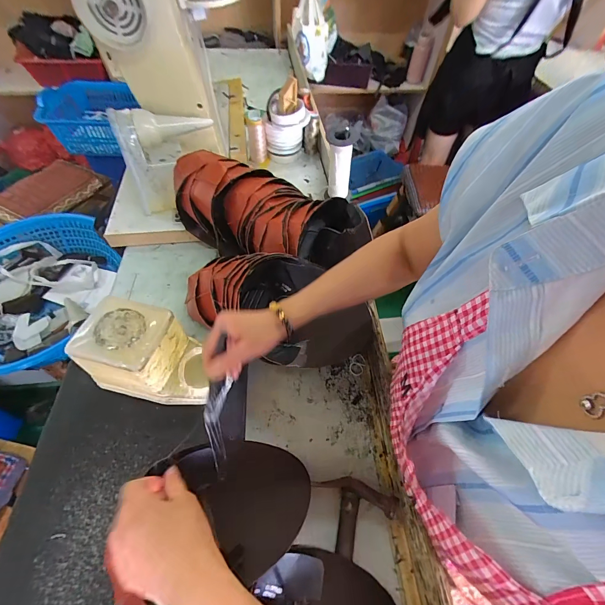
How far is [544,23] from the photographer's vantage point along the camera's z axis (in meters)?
1.11

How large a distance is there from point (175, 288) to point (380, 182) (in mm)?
1429

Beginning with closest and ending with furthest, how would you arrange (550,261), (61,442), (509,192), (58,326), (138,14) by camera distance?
(550,261)
(509,192)
(61,442)
(138,14)
(58,326)

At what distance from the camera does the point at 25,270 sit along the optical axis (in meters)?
0.98

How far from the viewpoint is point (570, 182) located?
0.593 feet

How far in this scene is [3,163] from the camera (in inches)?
70.31

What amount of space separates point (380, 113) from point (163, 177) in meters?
1.64

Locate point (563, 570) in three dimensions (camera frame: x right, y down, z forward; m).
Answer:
(0.131, 0.135, 0.156)

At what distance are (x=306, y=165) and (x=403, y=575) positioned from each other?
0.90 meters

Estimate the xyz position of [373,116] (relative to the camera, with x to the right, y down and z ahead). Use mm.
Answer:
(421, -1108, 1851)

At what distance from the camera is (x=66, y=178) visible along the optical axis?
3.821 feet

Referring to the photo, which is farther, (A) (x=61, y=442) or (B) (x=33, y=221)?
(B) (x=33, y=221)

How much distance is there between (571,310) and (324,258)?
503 millimetres

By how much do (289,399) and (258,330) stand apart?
0.21 meters

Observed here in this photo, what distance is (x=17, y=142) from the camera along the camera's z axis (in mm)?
1760

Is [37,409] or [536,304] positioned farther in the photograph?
[37,409]

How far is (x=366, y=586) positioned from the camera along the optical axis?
0.39 meters

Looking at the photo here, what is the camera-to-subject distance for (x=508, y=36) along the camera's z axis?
1.15m

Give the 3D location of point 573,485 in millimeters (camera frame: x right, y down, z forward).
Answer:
(110, 75, 127)

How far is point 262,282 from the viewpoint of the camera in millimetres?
591

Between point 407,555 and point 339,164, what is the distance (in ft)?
2.11

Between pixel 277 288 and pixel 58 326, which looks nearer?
pixel 277 288

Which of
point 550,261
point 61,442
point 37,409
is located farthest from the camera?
point 37,409
